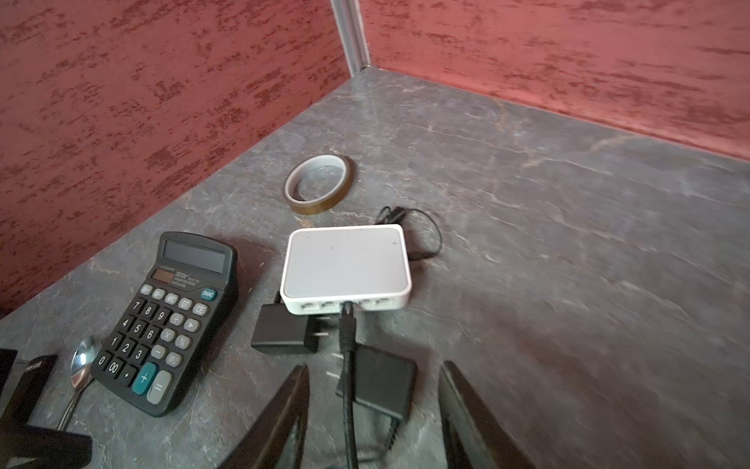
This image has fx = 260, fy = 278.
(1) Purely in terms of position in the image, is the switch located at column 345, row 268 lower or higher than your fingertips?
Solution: higher
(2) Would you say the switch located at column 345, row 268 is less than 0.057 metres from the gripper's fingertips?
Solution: no
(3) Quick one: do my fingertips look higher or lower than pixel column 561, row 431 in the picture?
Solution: higher
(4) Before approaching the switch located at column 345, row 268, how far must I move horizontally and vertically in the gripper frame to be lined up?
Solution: 0.019 metres to the left and 0.041 metres down
